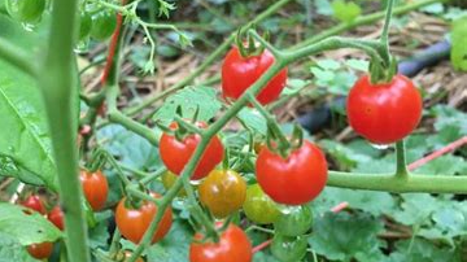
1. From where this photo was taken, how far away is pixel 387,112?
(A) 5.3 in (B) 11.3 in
B
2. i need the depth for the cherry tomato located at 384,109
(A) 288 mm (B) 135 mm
A
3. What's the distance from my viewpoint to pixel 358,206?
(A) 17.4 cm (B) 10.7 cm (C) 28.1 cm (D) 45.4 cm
D
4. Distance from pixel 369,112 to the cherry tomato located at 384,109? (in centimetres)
0.4 cm
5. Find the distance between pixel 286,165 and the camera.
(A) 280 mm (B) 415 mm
A
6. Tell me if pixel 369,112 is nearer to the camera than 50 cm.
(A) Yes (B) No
A
